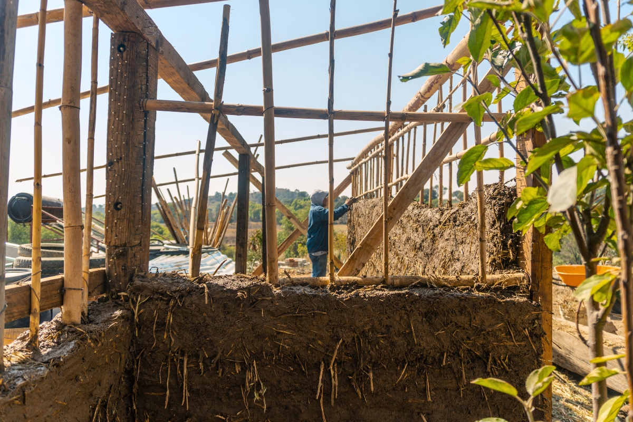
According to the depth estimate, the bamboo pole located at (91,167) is 243 cm from the camera.
